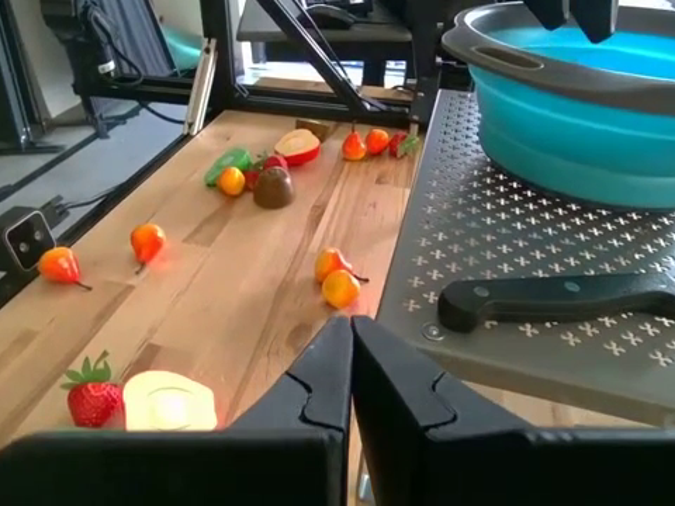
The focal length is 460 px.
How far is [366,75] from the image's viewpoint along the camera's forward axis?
96.4 centimetres

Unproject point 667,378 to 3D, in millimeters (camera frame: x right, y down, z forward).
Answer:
(120, 46, 173)

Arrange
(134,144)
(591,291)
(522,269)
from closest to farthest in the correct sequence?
(591,291), (522,269), (134,144)

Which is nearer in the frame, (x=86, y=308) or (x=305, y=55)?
(x=86, y=308)

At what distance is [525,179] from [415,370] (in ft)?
0.750

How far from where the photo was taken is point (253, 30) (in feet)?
2.799

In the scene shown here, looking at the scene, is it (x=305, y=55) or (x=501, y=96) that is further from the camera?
(x=305, y=55)

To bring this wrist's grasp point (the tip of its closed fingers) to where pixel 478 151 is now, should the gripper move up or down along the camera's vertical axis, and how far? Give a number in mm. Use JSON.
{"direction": "up", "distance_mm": 89}

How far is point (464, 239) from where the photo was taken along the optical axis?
9.29 inches

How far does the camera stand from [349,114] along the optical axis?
0.702 meters

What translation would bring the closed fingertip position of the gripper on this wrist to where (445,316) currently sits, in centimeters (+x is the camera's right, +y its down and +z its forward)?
(3.8, 0.7, 7.6)

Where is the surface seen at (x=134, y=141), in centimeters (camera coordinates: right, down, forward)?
(-113.4, -62.3, 247.6)

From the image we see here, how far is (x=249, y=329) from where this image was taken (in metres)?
0.362

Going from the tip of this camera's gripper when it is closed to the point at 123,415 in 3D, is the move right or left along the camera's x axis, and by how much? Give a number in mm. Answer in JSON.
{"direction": "left", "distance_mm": 141}

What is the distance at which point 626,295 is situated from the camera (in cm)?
19.1

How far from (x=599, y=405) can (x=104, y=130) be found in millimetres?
2888

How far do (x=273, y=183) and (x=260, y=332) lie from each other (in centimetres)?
19.9

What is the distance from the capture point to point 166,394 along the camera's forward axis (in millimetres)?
274

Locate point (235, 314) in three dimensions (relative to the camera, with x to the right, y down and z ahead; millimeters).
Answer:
(-85, 51, 374)

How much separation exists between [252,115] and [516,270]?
58.9 centimetres

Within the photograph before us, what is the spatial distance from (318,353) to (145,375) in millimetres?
240

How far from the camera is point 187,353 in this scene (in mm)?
339

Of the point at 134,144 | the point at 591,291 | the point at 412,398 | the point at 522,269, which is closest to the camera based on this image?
the point at 412,398

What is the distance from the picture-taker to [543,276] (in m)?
0.217

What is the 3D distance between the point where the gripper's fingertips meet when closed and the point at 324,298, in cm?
28.6

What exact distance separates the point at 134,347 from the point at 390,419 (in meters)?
0.316

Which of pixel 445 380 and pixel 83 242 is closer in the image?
pixel 445 380
